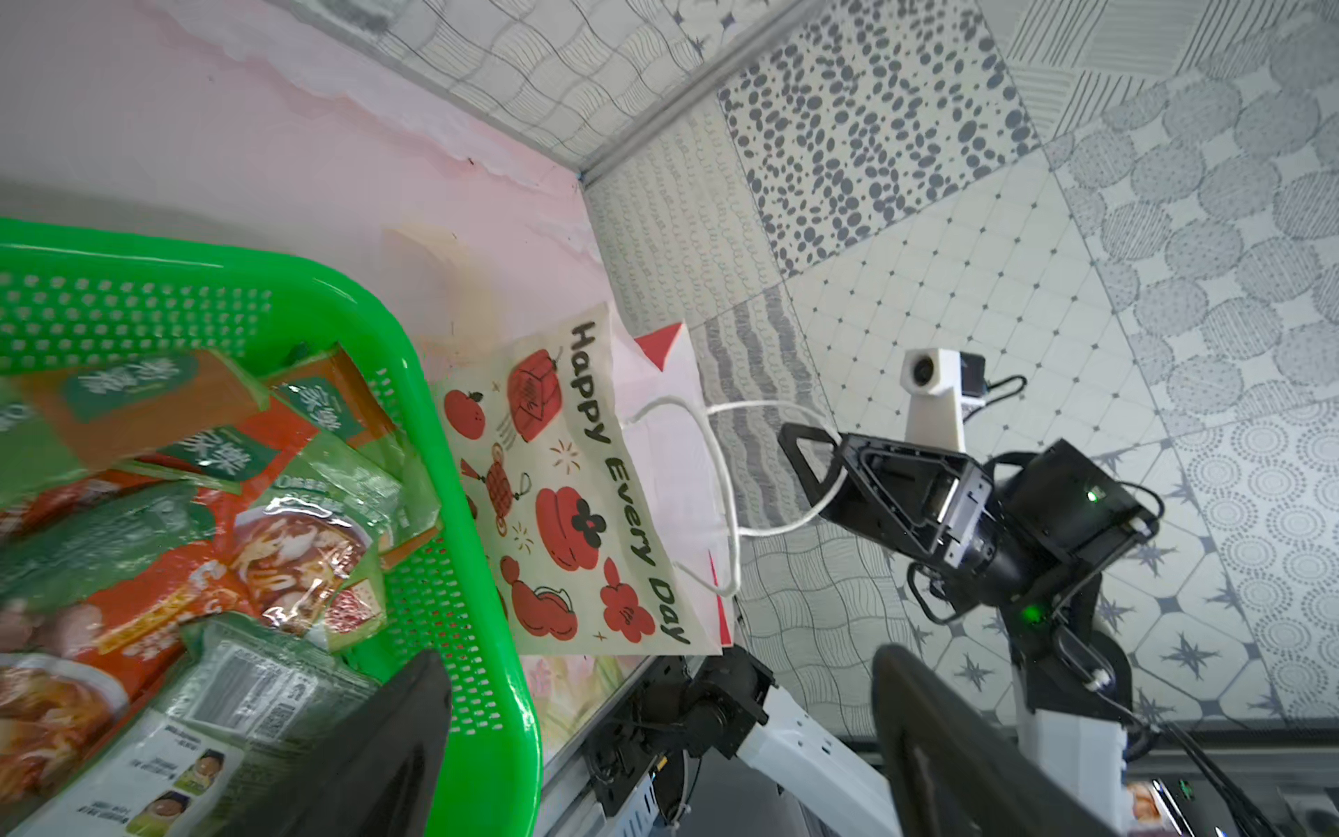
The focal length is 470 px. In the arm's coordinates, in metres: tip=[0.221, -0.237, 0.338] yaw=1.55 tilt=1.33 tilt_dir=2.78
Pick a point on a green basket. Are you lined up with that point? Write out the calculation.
Green basket: pixel (104, 298)
Where the gripper would land, going straight down: (203, 756)
Offset right in the image ≈ -0.132 m
Offset up in the image ≈ 0.164 m
Image right, in the arm's axes = (cos(yaw), sin(yaw)) = (cos(1.55), sin(1.55)) = (0.021, 1.000)
Image up, in the arm's axes = (-sin(yaw), cos(yaw)) = (-1.000, 0.021)
Move = offset right · image right + offset up · image up = -0.132 · (0.021, 1.000) + 0.164 · (-1.000, 0.021) = (-0.167, -0.129) m
Target = tip + move = (0.221, -0.237) + (-0.167, -0.129) = (0.054, -0.366) m
Length of the move = √((-0.167)² + (-0.129)²) = 0.211 m
Lined up (within 0.02 m)? 0.211 ≥ 0.02, so no
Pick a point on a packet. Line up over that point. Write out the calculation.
Packet: pixel (137, 396)
Where the gripper would land, going straight down: (203, 756)
Offset right in the image ≈ -0.098 m
Offset up in the image ≈ 0.109 m
Image right, in the arm's axes = (cos(yaw), sin(yaw)) = (cos(1.55), sin(1.55)) = (0.021, 1.000)
Image up, in the arm's axes = (-sin(yaw), cos(yaw)) = (-1.000, 0.021)
Move = offset right · image right + offset up · image up = -0.098 · (0.021, 1.000) + 0.109 · (-1.000, 0.021) = (-0.111, -0.096) m
Target = tip + move = (0.221, -0.237) + (-0.111, -0.096) = (0.110, -0.333) m
Length of the move = √((-0.111)² + (-0.096)²) = 0.147 m
Already lined up (within 0.02 m)? 0.147 ≥ 0.02, so no
